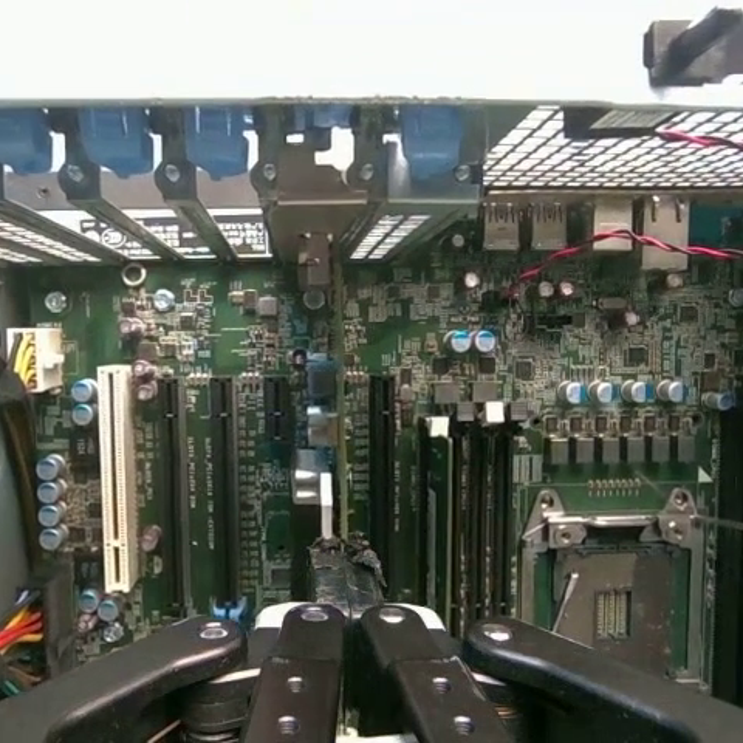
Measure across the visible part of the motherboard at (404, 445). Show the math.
True span ~ 27.4 cm
Edge pixels: (39, 430), (721, 459)
Apparent span = sqrt((721 - 39)**2 + (459 - 430)**2) = 683 px
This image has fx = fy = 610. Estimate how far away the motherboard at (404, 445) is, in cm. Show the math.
Distance = focal length * true span / apparent span = 610 * 27.4 / 683 = 24.5 cm
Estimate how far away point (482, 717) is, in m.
0.077
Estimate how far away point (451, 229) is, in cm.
23.3
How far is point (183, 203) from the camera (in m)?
0.134
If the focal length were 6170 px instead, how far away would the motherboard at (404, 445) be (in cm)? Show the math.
Distance = focal length * true span / apparent span = 6170 * 27.4 / 683 = 247.5 cm
